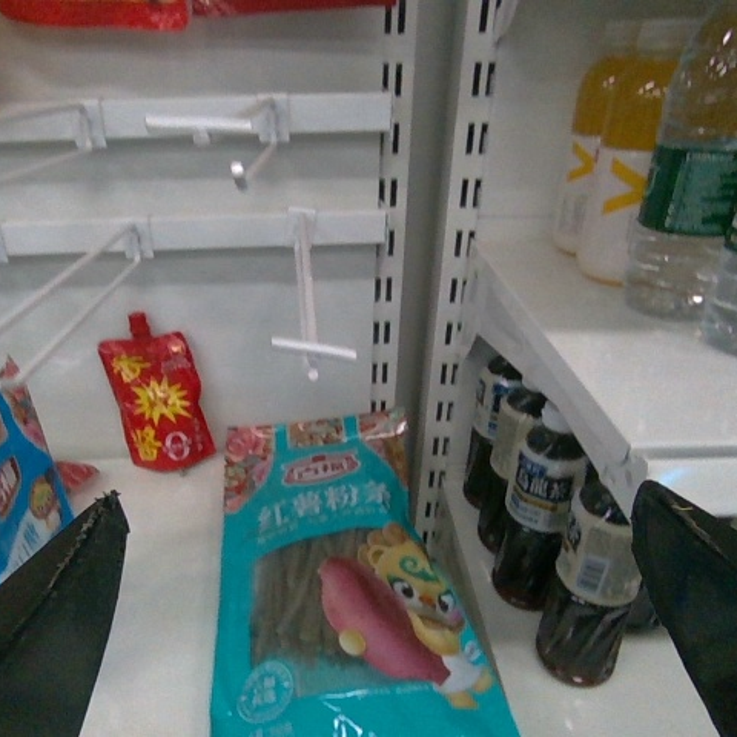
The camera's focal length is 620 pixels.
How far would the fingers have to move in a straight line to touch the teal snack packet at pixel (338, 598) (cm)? 38.3 centimeters in a straight line.
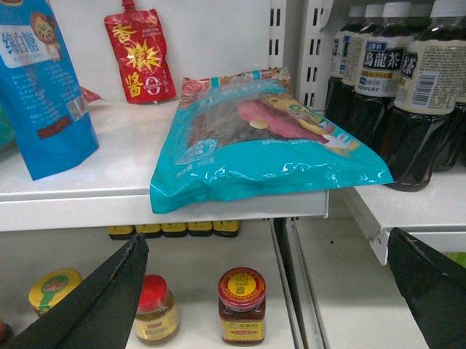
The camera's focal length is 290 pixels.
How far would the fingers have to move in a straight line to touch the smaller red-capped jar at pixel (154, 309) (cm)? 38.1 centimeters in a straight line.
